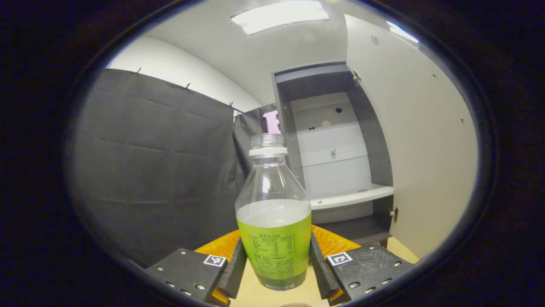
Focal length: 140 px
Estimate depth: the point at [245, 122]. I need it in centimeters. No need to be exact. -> About 146 cm.
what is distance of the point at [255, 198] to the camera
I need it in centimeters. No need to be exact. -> About 10 cm.
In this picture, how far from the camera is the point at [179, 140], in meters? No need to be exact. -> About 0.87 m.
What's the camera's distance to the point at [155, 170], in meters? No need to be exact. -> About 0.66 m.
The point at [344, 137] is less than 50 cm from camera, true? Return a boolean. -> False
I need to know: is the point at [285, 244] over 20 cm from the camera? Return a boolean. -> False
